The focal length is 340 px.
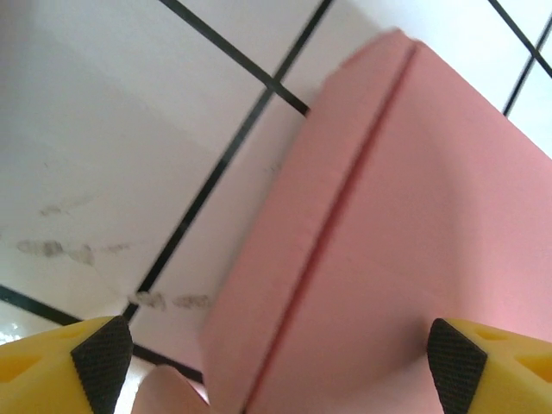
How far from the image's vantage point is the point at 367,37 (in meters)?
0.134

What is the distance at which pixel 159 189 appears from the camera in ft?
0.359

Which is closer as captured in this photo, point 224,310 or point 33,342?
point 33,342

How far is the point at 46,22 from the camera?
9.6 cm

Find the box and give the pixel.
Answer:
(388, 216)

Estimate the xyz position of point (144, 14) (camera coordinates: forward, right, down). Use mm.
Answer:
(105, -40, -61)

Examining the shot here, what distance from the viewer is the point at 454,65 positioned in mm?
149

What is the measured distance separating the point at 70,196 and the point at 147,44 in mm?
52

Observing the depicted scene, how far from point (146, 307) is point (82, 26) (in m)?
0.088

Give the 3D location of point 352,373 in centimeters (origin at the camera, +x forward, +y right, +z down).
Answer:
(8.9, 2.0, 4.3)

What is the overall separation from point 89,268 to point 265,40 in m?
0.095

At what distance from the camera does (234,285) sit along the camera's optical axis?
11.2 cm

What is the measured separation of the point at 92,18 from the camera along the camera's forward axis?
0.100 m

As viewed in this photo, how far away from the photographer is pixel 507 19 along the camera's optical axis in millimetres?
160

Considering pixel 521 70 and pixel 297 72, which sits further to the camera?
pixel 521 70

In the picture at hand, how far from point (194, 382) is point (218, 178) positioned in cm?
7.0

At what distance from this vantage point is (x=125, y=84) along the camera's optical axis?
10.4 cm
